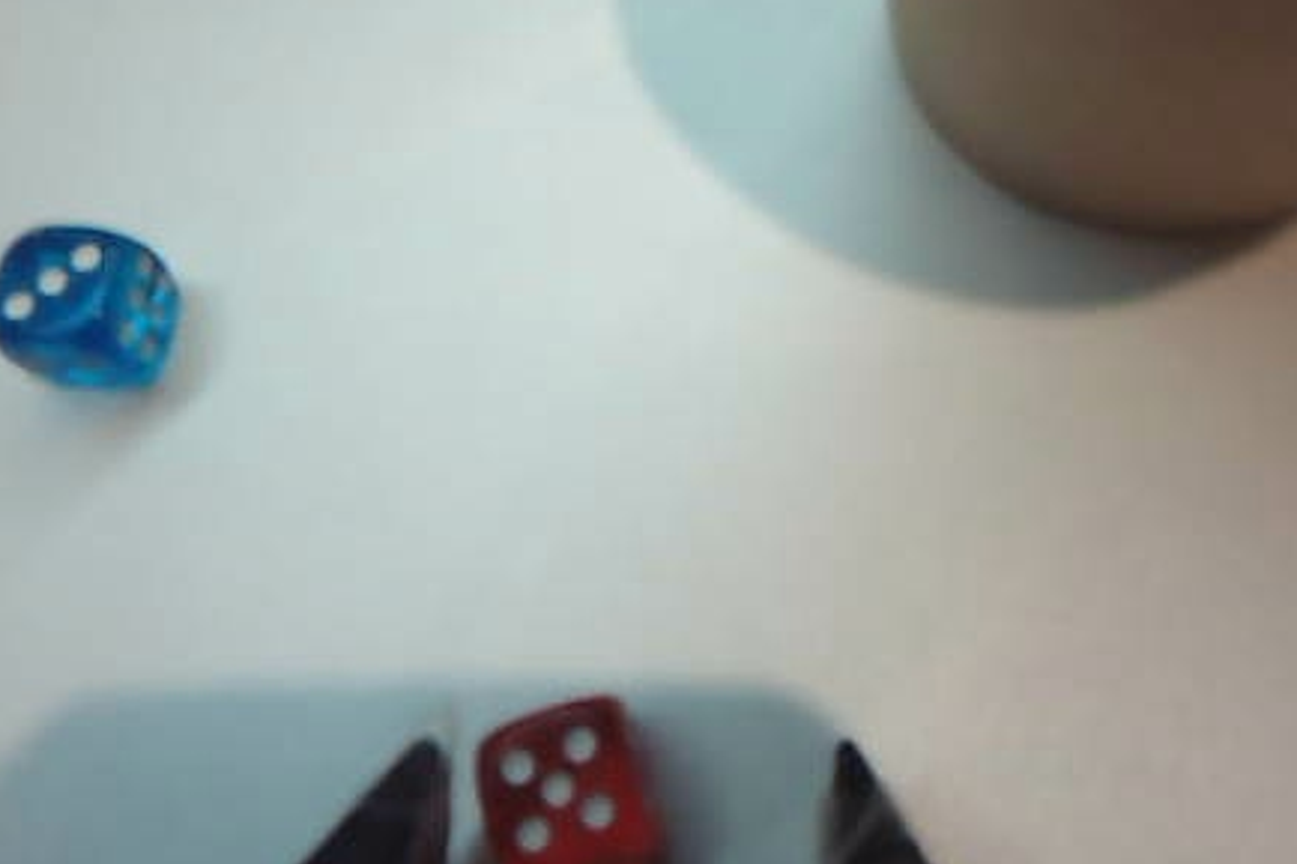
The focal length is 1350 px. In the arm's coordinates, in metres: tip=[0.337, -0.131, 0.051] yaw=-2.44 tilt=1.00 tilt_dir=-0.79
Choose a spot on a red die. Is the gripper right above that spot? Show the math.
Red die: at (569, 796)
Spot straight below the gripper: (650, 807)
Error right in the picture ~ -0.006 m
Error up in the picture ~ 0.000 m
Picture right, in the arm's axes = (cos(yaw), sin(yaw)) = (cos(-2.44), sin(-2.44)) = (-0.764, -0.645)
Picture up, in the arm's axes = (-sin(yaw), cos(yaw)) = (0.645, -0.764)
Move = error right * picture right + error up * picture up = -0.006 * (-0.764, -0.645) + 0.000 * (0.645, -0.764) = (0.005, 0.004) m
New position = tip + move = (0.337, -0.131) + (0.005, 0.004) = (0.342, -0.127) m
Distance to move = sqrt(0.005**2 + 0.004**2) = 0.006 m
Lined up (within 0.02 m)? 0.006 < 0.02, so yes
